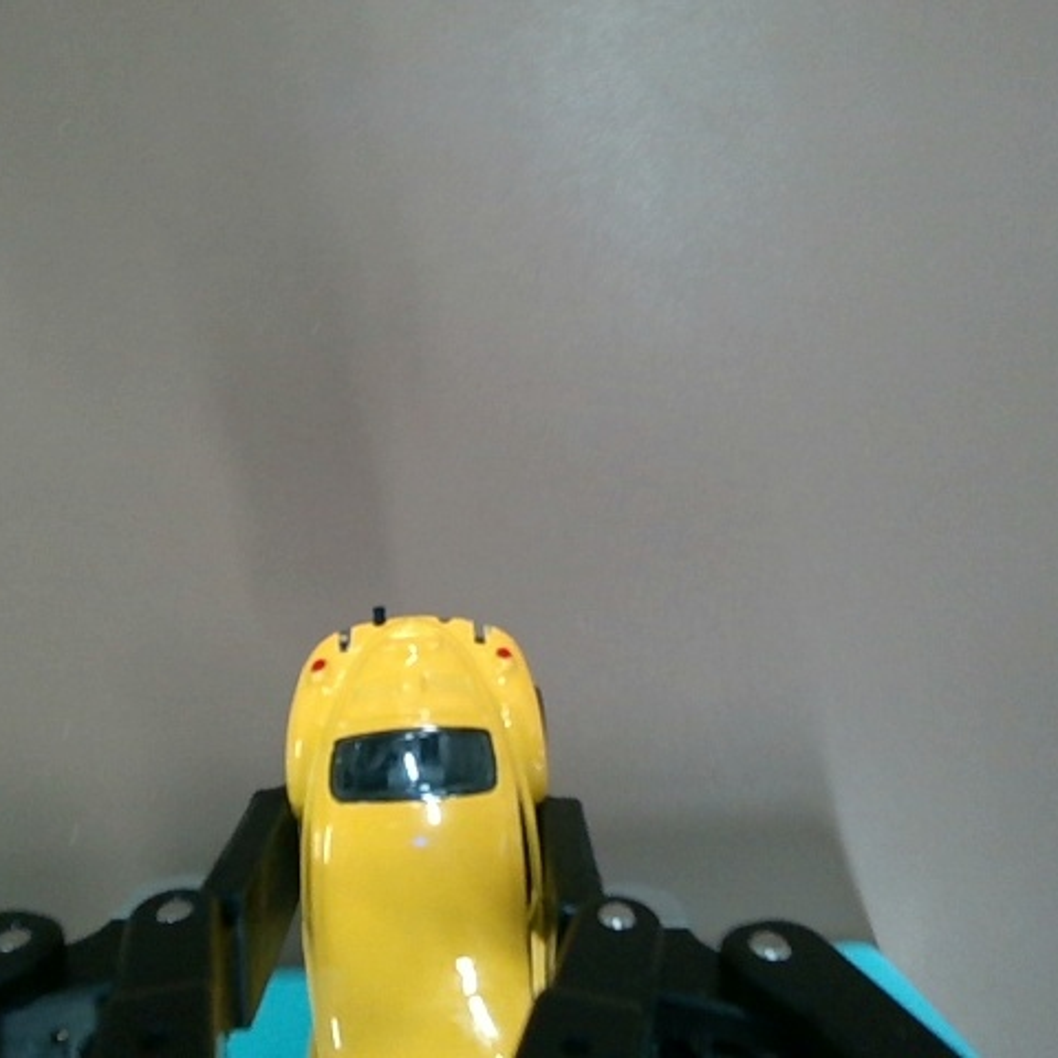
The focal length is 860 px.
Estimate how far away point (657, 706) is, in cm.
31.3
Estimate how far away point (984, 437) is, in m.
0.30
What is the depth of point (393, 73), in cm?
29.8
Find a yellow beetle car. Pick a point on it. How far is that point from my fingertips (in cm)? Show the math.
Where the fingertips would meet: pixel (423, 843), depth ~ 16.4 cm
Yellow beetle car: pixel (417, 743), depth ~ 13.5 cm
Forward = object depth - fingertip depth = 13.5 - 16.4 = -2.9 cm
Right of the fingertips ~ 0.1 cm
Down from the fingertips ~ -2.6 cm
Total distance = sqrt(forward**2 + right**2 + down**2) = sqrt((-2.9)**2 + 0.1**2 + (-2.6)**2) = 3.9 cm
